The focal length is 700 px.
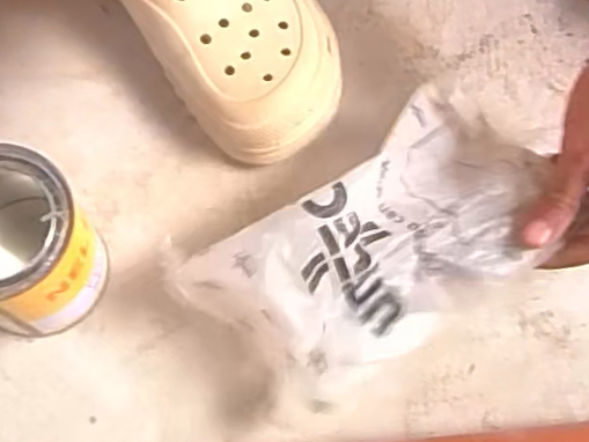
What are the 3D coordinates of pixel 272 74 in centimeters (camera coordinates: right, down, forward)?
(-1.4, -9.1, 43.5)

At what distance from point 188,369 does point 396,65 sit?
0.852 ft

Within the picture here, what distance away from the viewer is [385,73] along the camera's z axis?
19.83 inches

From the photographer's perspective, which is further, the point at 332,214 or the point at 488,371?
the point at 488,371

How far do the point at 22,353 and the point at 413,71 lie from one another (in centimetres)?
32.7

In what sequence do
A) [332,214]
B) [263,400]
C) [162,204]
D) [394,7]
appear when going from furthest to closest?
[394,7]
[162,204]
[263,400]
[332,214]

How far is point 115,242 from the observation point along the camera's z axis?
44.9 cm

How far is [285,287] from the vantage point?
0.354m

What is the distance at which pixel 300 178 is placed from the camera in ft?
1.555

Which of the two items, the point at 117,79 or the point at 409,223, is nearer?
the point at 409,223

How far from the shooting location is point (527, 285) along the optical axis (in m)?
0.461

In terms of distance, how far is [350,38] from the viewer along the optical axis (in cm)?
51.3

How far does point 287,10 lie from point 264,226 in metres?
0.171

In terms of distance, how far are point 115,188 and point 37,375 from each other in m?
0.128

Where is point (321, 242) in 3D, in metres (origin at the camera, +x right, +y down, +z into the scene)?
(0.014, 0.011, 0.357)

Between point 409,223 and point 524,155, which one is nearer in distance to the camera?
point 409,223

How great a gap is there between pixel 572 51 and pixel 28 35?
0.396 metres

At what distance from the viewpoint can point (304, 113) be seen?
1.438 feet

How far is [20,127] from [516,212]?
0.325 m

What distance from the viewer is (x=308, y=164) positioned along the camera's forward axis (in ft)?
1.568

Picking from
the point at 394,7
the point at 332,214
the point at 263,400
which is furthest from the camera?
the point at 394,7

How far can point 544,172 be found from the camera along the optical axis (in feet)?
1.369

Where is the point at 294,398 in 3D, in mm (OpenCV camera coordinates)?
(0, 98, 385)
